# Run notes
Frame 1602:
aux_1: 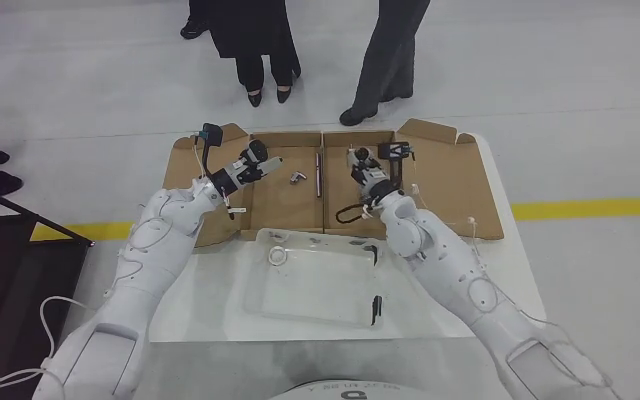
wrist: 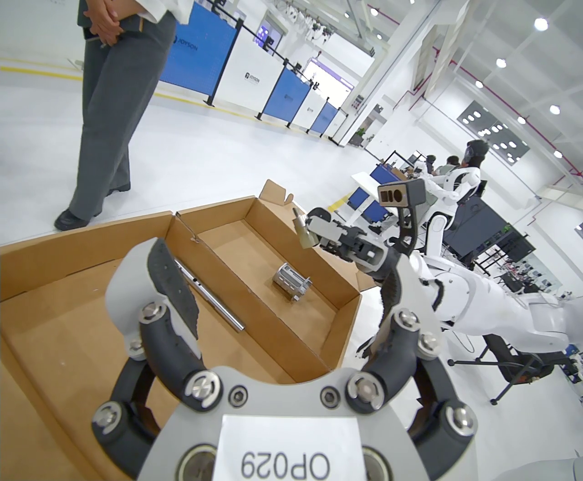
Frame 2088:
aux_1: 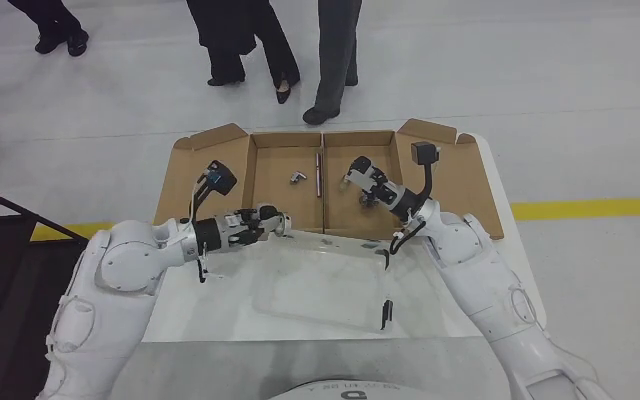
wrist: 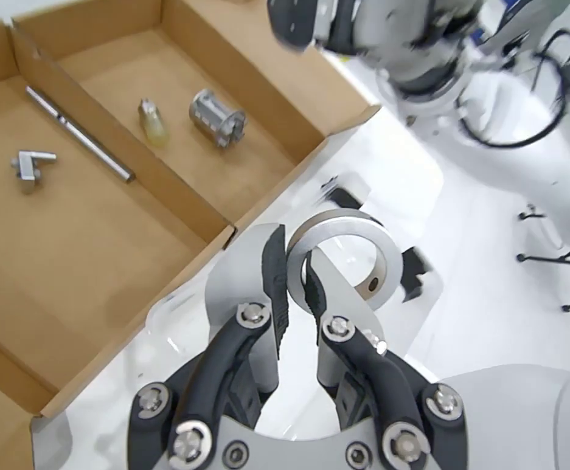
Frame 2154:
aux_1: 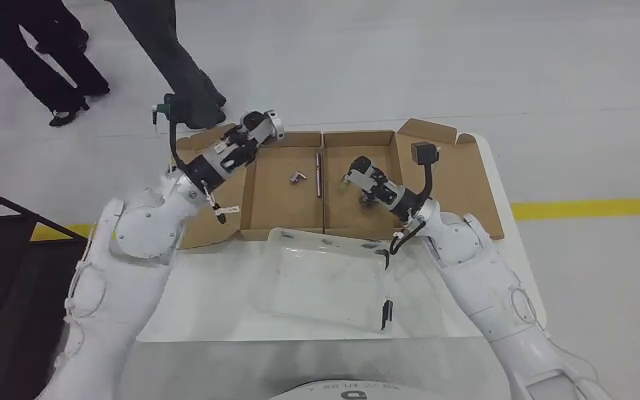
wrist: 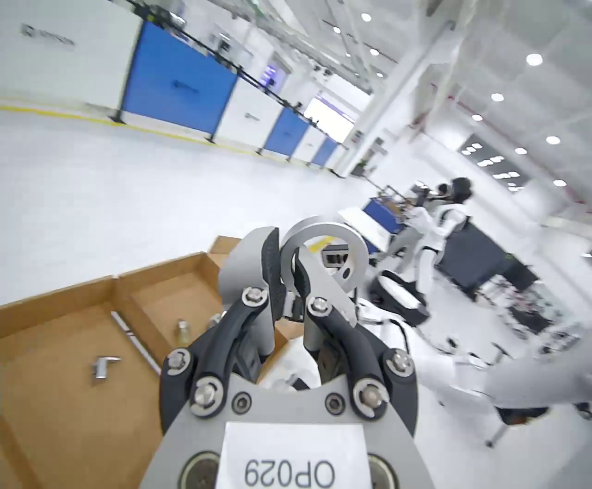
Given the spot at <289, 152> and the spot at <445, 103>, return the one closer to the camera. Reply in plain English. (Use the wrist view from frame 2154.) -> Between the spot at <289, 152> and the spot at <445, 103>, the one closer to the camera is the spot at <289, 152>.
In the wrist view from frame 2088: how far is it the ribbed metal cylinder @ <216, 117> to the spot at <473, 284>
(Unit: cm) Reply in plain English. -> Taking depth into account, the ribbed metal cylinder @ <216, 117> and the spot at <473, 284> are 180cm apart.
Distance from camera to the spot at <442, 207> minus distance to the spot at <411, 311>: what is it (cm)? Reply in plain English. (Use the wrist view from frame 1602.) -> Along the depth axis, the spot at <442, 207> lies beyond the spot at <411, 311> by 203cm.
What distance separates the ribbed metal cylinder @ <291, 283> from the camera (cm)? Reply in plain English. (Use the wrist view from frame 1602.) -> The camera depth at the ribbed metal cylinder @ <291, 283> is 40cm.
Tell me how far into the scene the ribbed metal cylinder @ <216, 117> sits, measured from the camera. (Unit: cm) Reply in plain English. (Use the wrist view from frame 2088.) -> The distance from the camera to the ribbed metal cylinder @ <216, 117> is 38cm.
